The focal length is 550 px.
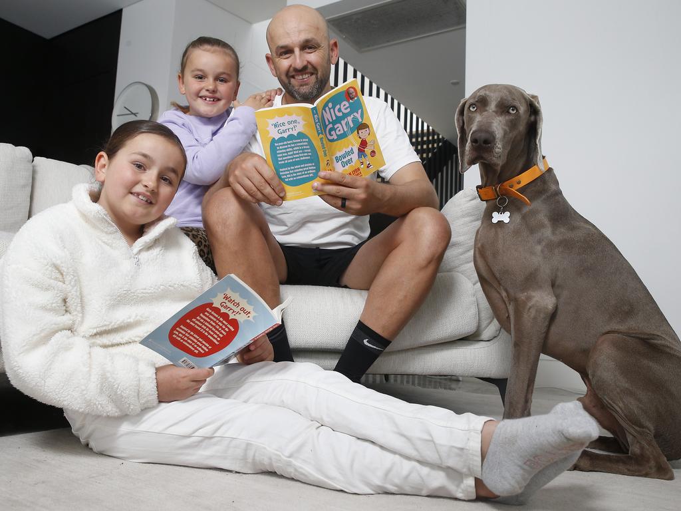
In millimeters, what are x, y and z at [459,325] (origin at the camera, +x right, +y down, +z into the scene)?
(355, 210, 1642)

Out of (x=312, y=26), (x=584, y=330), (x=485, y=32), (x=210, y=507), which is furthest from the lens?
(x=485, y=32)

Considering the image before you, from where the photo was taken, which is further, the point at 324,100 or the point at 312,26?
the point at 312,26

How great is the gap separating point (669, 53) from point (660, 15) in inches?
8.1

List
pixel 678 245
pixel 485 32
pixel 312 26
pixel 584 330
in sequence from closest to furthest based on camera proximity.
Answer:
pixel 584 330, pixel 312 26, pixel 678 245, pixel 485 32

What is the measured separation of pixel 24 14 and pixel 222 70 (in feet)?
13.7

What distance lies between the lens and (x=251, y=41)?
17.0 ft

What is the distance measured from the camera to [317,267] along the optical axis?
168 centimetres

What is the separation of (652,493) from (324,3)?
3.66 meters

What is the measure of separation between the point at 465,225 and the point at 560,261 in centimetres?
50

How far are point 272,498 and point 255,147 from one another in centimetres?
114

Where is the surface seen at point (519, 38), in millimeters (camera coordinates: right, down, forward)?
(1006, -1215, 3084)

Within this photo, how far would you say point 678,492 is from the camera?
1097mm

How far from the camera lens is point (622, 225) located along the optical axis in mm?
2717

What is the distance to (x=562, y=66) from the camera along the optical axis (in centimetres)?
294

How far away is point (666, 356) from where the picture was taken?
1.28 m

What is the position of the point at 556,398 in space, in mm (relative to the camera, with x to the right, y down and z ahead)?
(957, 636, 2438)

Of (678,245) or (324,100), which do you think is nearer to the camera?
(324,100)

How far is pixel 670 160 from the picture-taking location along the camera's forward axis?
8.64ft

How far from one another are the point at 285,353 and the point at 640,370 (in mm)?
837

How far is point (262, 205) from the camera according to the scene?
1.71 meters

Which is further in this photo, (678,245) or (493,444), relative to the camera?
(678,245)

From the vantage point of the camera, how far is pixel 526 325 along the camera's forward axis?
4.52ft
